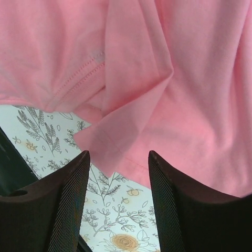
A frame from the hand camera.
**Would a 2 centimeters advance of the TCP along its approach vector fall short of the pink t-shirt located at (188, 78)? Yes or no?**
yes

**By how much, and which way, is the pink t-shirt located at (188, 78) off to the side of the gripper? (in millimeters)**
right 49 millimeters

